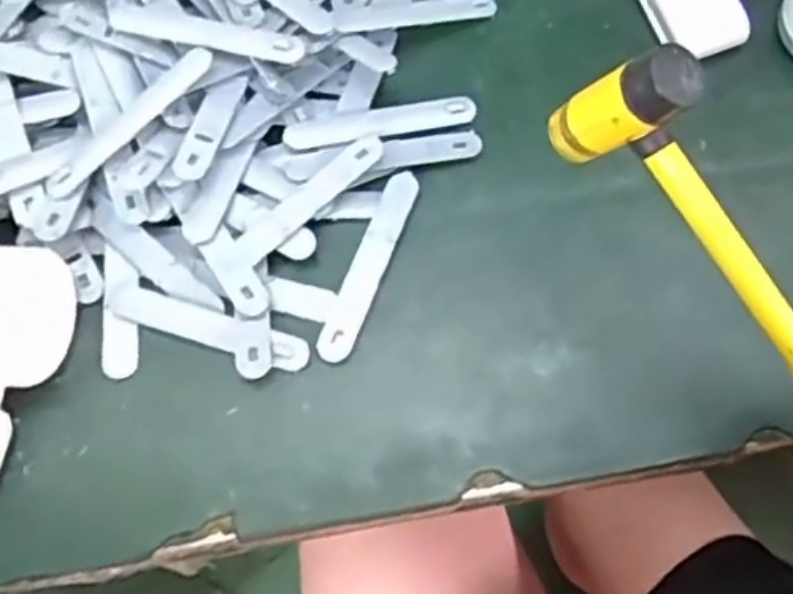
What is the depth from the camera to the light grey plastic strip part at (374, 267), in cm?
41.3
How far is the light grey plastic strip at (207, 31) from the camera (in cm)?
43.1
